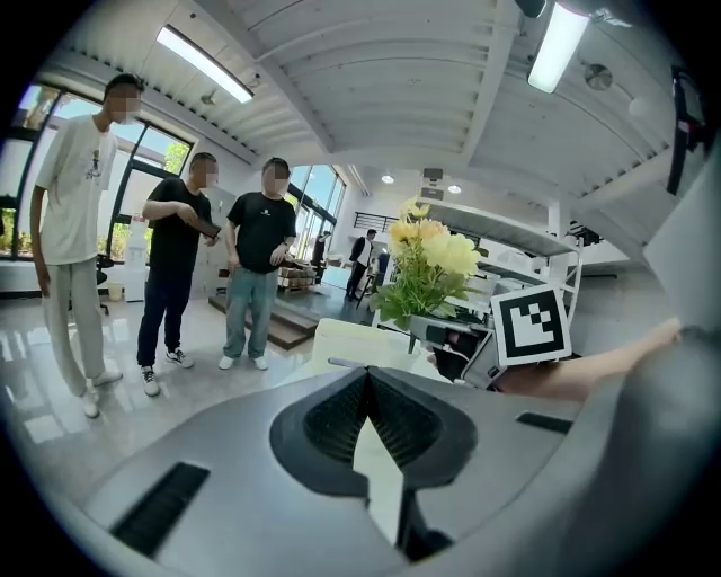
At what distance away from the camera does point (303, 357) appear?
1698mm

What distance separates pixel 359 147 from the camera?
6.640 ft

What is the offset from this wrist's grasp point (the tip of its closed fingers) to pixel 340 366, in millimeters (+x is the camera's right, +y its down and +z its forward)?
(-62, 145, 281)

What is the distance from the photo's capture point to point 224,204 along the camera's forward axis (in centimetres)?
212.7

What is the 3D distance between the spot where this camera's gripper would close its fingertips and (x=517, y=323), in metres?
0.125

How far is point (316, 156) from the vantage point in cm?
223.9

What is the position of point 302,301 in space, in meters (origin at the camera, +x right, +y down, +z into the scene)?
(-1.012, 0.260, 2.755)

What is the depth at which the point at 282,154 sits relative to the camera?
2.380 m

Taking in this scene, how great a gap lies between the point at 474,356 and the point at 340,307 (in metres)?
2.954

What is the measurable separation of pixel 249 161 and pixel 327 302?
10.262 feet

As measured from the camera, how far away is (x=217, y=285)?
250.7 cm

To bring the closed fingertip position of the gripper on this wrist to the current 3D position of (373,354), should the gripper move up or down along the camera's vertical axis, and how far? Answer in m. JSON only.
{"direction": "down", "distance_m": 0.115}

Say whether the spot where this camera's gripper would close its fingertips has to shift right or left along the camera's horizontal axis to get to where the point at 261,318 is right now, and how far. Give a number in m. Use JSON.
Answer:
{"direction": "left", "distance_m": 0.851}

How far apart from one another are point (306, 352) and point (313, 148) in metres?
2.971

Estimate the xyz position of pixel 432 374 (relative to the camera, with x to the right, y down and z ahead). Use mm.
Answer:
(250, 322, 550)

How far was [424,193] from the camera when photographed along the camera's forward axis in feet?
5.309

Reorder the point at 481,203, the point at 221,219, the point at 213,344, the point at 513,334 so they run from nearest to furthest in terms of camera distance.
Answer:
the point at 513,334
the point at 213,344
the point at 221,219
the point at 481,203

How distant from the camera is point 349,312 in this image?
9.223ft

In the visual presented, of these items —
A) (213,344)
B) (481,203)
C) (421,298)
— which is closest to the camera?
(421,298)

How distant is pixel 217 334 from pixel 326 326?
194.3 centimetres

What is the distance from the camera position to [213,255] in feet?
7.531

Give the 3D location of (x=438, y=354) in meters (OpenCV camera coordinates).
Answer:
(0.105, 0.095, 0.215)

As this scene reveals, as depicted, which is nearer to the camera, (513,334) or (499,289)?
(513,334)

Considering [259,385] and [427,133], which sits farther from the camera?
[427,133]

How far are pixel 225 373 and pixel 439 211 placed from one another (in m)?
2.438

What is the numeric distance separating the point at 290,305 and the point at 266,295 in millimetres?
1271

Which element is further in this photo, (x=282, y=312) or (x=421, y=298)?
(x=282, y=312)
